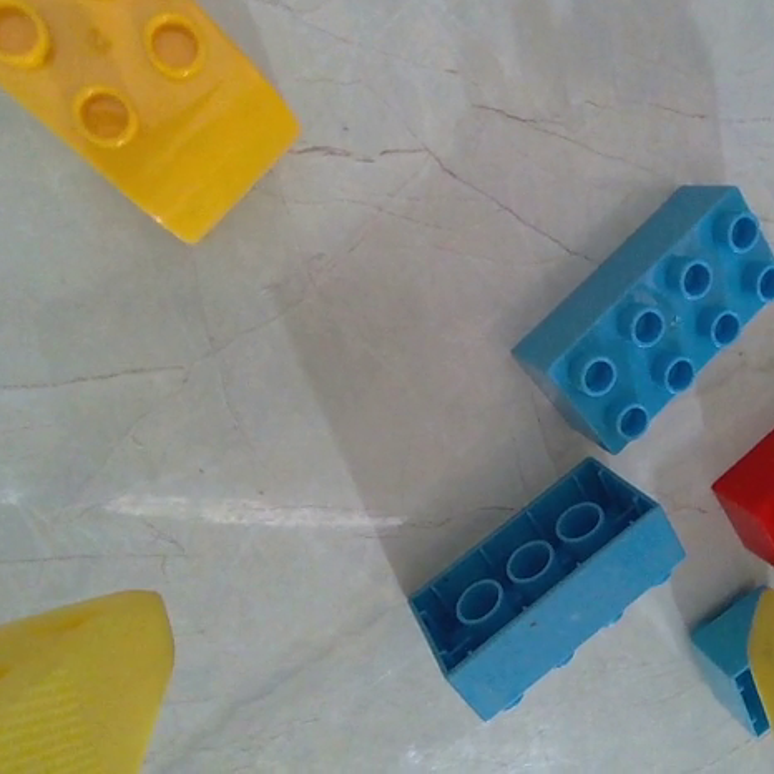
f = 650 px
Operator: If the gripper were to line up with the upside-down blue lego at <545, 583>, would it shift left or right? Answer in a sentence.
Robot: Aligning the TCP with the upside-down blue lego at <545, 583> requires a shift to the right.
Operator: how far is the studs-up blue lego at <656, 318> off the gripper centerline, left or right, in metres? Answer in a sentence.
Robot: I need to move sideways to line up with the studs-up blue lego at <656, 318>, and the move is 0.045 m to the right.
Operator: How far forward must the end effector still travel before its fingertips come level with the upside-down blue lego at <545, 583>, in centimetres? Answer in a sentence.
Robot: Looking down the gripper's axis, the fingertips are behind the upside-down blue lego at <545, 583> by 5.2 cm.
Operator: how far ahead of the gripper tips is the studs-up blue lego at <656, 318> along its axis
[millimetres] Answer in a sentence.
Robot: Looking down the gripper's axis, the fingertips are behind the studs-up blue lego at <656, 318> by 71 mm.
